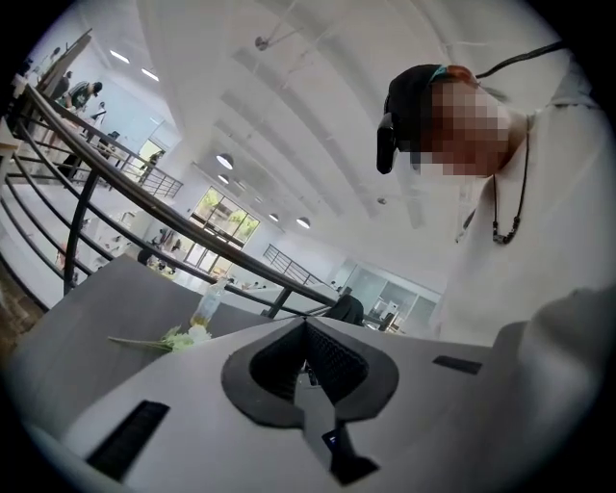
Who is nearer to the camera, the spot at pixel (411, 303) or the spot at pixel (391, 195)? Answer in a sentence.
Between the spot at pixel (411, 303) and the spot at pixel (391, 195), the lens is nearest to the spot at pixel (391, 195).

Where along the depth axis is the spot at pixel (261, 162), counting from the camera? Answer in a sentence.
The spot at pixel (261, 162) appears at a camera distance of 4.65m.

The spot at pixel (387, 303) and the spot at pixel (290, 153): which of them is farther from the lens? Answer in a sentence.
As for the spot at pixel (387, 303) and the spot at pixel (290, 153), the farther away is the spot at pixel (387, 303).

i need the depth for the spot at pixel (411, 229)
Answer in a sentence.
As far as I can tell, the spot at pixel (411, 229) is 3.67m from the camera.

Give me the depth of the spot at pixel (358, 211). Answer in a sentence.
Measured from the camera, the spot at pixel (358, 211) is 4.78m away.

